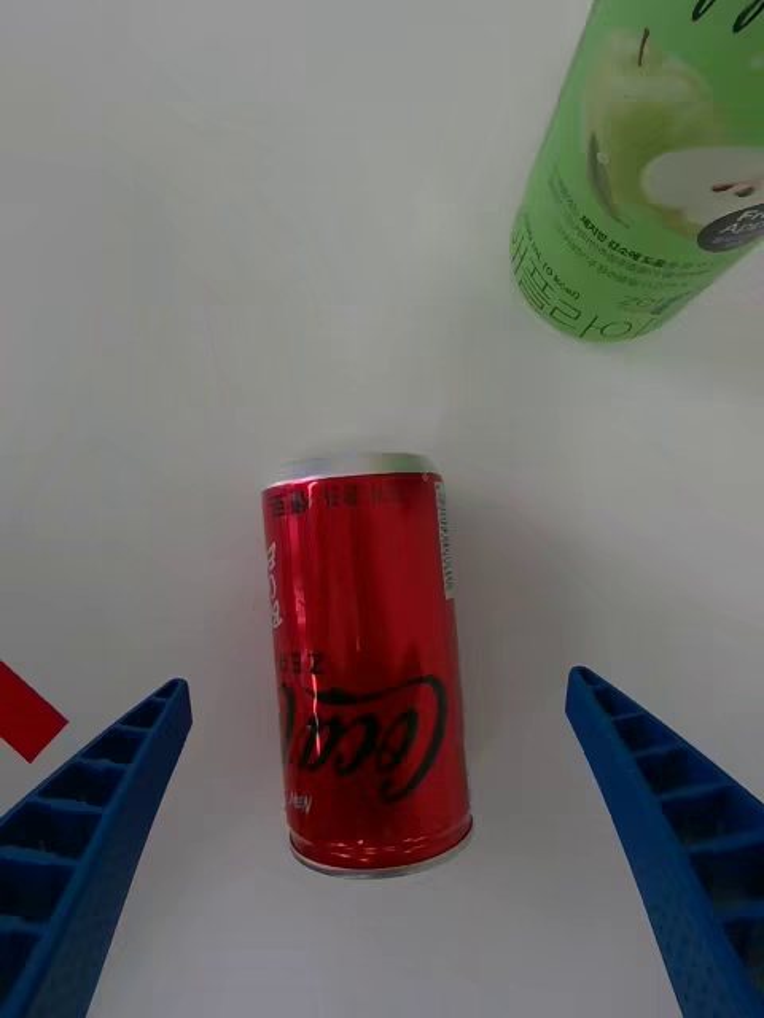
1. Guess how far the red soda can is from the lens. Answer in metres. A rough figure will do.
0.16
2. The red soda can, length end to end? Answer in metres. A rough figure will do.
0.10
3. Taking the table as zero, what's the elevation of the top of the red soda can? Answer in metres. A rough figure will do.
0.05
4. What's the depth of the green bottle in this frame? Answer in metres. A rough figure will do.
0.13
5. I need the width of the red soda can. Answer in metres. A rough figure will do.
0.05
